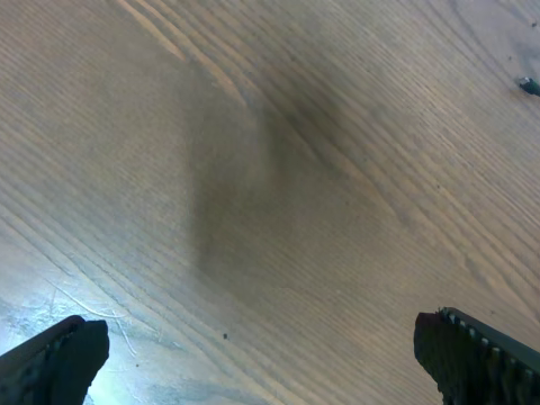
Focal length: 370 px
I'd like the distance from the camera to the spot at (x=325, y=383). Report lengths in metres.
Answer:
0.284 m
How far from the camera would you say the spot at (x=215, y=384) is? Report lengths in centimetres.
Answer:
26.2 cm
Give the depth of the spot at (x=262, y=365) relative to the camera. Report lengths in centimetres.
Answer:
27.3 cm
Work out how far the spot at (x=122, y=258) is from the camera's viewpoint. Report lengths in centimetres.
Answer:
25.6 cm
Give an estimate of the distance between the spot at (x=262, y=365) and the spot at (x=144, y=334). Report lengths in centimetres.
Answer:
9.0 cm
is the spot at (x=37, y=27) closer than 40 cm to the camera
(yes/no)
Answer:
yes
